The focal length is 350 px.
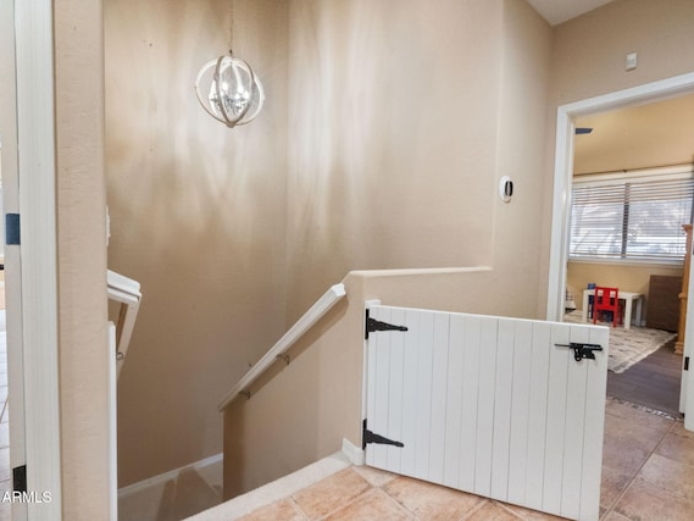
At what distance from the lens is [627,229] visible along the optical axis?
5.24 m

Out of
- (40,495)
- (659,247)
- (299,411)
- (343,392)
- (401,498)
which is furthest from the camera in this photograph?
(659,247)

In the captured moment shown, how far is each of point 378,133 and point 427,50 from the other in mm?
702

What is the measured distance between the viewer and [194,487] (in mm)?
3604

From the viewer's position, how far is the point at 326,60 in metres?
3.53

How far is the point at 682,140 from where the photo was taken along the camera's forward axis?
4543 millimetres

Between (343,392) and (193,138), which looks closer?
(343,392)

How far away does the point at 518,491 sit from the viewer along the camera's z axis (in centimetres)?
148

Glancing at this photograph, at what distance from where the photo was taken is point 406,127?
2759mm

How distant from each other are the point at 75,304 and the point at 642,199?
21.7ft

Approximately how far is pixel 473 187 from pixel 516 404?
1.42 meters

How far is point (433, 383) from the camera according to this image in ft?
5.39

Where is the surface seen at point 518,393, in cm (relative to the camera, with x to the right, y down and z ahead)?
(73, 57, 147)

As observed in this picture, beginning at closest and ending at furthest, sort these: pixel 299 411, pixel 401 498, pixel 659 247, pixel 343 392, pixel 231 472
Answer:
pixel 401 498
pixel 343 392
pixel 299 411
pixel 231 472
pixel 659 247

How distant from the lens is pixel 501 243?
236 cm

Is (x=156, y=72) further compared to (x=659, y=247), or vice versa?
(x=659, y=247)

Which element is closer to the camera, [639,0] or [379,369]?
[379,369]

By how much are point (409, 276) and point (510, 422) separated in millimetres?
823

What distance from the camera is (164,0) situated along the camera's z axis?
3.29m

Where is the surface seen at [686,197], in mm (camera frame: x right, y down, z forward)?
(4629, -863, 4669)

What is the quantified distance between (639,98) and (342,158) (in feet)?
7.52

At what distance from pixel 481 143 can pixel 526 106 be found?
0.54m

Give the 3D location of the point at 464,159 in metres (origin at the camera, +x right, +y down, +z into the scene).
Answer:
(0.81, -0.70, 2.40)
